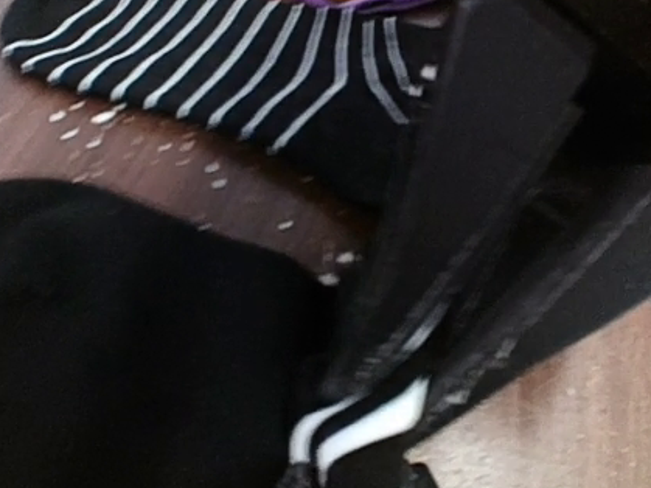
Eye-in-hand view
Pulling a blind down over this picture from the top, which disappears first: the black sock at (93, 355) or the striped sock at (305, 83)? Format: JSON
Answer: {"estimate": "the striped sock"}
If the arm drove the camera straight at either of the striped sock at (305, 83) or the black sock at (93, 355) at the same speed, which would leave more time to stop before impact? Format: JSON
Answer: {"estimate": "the striped sock"}
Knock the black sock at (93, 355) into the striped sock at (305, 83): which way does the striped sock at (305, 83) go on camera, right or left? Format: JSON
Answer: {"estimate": "right"}
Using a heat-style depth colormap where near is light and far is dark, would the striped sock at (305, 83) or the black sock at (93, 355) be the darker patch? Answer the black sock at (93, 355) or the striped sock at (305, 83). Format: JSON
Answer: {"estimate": "the striped sock"}
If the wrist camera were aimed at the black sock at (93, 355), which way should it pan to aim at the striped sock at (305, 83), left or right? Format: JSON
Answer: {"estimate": "right"}
